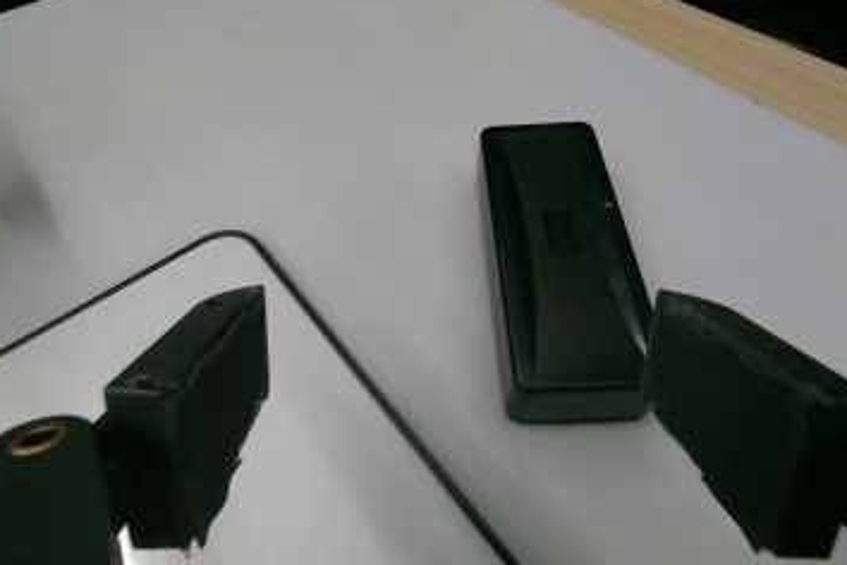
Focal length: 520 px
The wooden strip lies at roughly 28.7 centimetres from the camera.
Width-wise, the black eraser seen at (570,305) comes in at 4.9 centimetres.
The z-distance from the camera to the black eraser seen at (570,305) is 17.2 centimetres.
